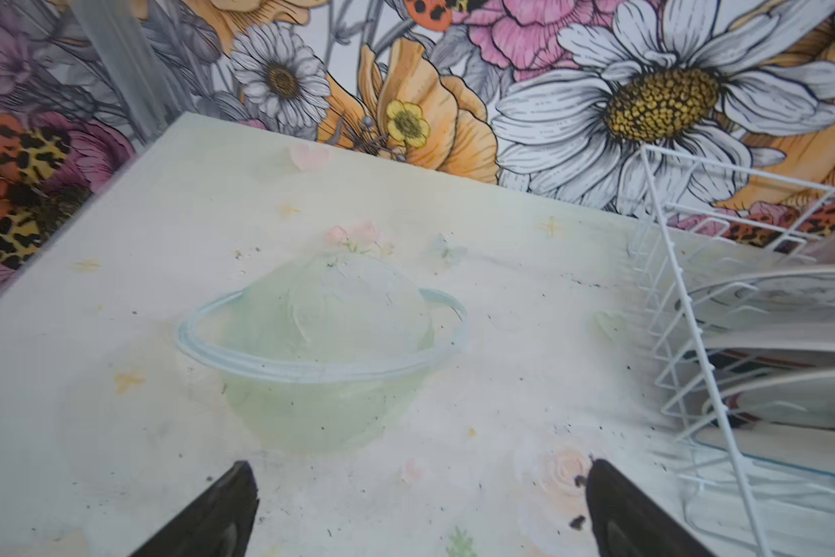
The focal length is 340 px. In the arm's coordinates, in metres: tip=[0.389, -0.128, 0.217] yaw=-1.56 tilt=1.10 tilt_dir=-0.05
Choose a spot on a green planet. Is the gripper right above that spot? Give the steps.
Green planet: pixel (318, 344)
Going straight down, the gripper lands at: (388, 530)
Offset right in the picture ≈ -0.074 m
Offset up in the picture ≈ 0.137 m
Picture right, in the arm's axes = (cos(yaw), sin(yaw)) = (cos(-1.56), sin(-1.56)) = (0.011, -1.000)
Picture up, in the arm's axes = (-sin(yaw), cos(yaw)) = (1.000, 0.011)
Move = offset right × picture right + offset up × picture up = -0.074 × (0.011, -1.000) + 0.137 × (1.000, 0.011) = (0.136, 0.076) m
Target = tip + move = (0.389, -0.128) + (0.136, 0.076) = (0.525, -0.052) m
Length of the move = √(0.136² + 0.076²) = 0.156 m
Lined up (within 0.02 m)? 0.156 ≥ 0.02, so no
